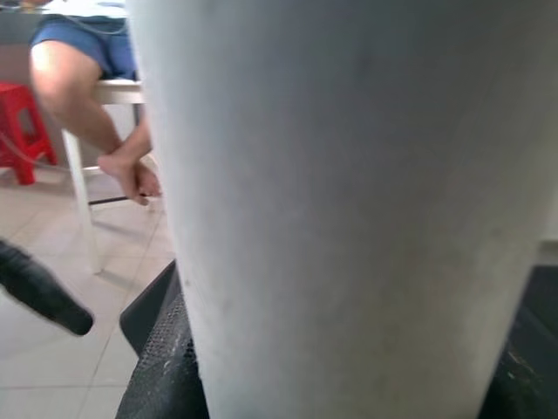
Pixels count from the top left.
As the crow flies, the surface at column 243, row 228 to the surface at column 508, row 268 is 3.9 cm.
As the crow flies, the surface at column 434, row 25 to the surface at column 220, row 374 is 6.0 cm.
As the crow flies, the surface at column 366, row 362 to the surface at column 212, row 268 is 2.9 cm.
